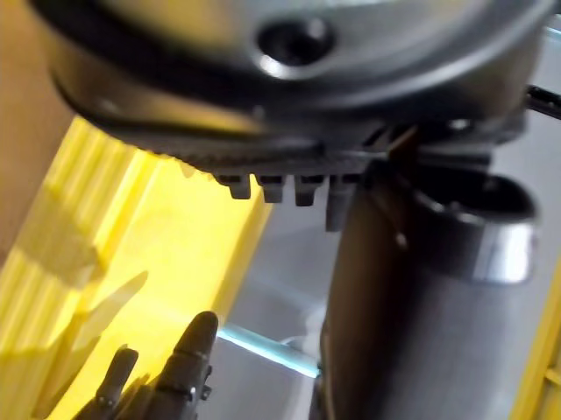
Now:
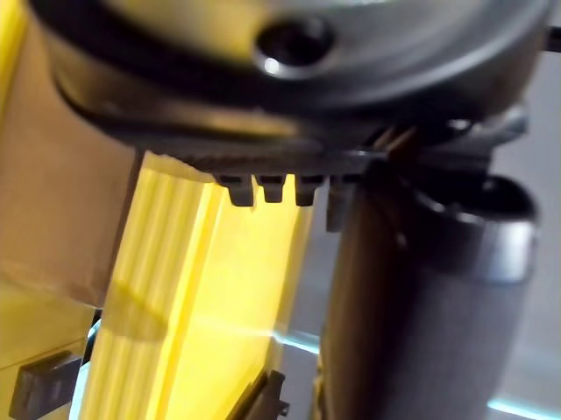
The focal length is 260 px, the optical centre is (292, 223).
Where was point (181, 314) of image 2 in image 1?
[77, 300]
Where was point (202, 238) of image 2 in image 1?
[112, 224]
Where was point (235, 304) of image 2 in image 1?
[152, 295]
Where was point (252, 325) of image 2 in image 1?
[172, 319]
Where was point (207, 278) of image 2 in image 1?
[114, 266]
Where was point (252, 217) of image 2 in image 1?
[183, 210]
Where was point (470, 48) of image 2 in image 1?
on the gripper
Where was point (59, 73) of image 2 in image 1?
on the gripper
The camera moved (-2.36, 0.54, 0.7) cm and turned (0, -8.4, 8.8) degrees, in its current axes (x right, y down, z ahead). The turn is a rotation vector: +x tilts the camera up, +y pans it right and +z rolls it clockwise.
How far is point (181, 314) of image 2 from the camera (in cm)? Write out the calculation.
Same point in image 1: (77, 300)
Lens distortion: small
With the camera's turn undone = (77, 300) rotated by (0, 8.4, -8.8) degrees = (147, 319)
Disparity in x = 147 - 181 = -34 px
Pixels from centre = 147 - 292 = -145 px
Depth = (focal length * move right - pixels from centre * move ahead) / disparity = (260 * (-2.36) - (-145) * 0.7) / (-34) = (-613.6 - (-101.5)) / (-34) = -512.1 / (-34) = 15.1 cm
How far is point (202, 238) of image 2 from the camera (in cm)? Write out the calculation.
Same point in image 1: (112, 224)
Lens distortion: small
With the camera's turn undone = (112, 224) rotated by (0, 8.4, -8.8) degrees = (165, 246)
Disparity in x = 165 - 202 = -37 px
Pixels from centre = 165 - 292 = -127 px
Depth = (focal length * move right - pixels from centre * move ahead) / disparity = (260 * (-2.36) - (-127) * 0.7) / (-37) = (-613.6 - (-88.9)) / (-37) = -524.7 / (-37) = 14.2 cm
